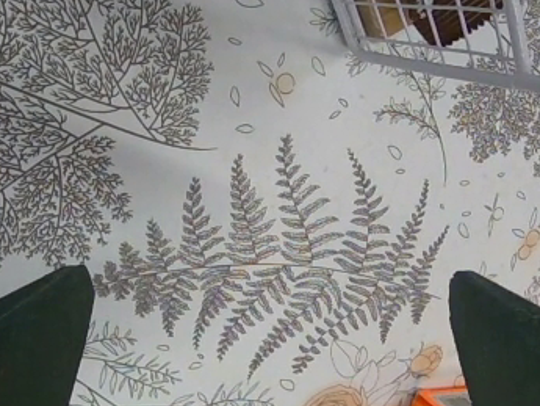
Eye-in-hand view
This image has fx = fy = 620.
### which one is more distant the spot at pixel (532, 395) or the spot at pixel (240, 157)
spot at pixel (240, 157)

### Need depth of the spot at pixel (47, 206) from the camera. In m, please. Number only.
0.196

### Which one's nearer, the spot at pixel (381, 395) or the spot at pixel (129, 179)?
spot at pixel (129, 179)

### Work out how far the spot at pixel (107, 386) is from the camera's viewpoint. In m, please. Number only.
0.226

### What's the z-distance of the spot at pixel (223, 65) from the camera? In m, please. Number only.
0.206

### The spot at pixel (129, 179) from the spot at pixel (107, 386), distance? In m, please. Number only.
0.080

